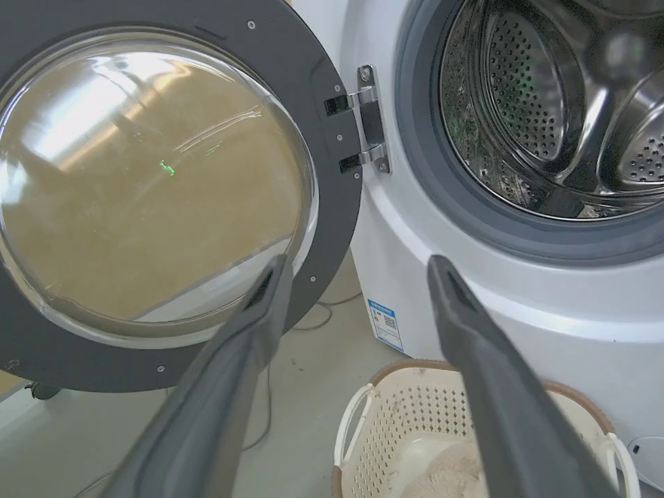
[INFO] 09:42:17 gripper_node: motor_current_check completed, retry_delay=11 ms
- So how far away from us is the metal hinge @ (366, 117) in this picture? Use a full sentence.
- From where the picture was taken, the metal hinge @ (366, 117) is about 44.1 cm away.
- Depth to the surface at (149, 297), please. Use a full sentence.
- The camera is separated from the surface at (149, 297) by 36.4 cm.
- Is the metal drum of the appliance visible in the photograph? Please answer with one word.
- Yes
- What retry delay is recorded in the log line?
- The recorded retry delay is 11 ms.
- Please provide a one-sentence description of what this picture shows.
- A two-fingered gripper is positioned in front of a white front-loading washing machine with its round door open, and a cream-coloured basket stands on the floor below.
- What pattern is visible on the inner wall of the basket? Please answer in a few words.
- Rows of small holes
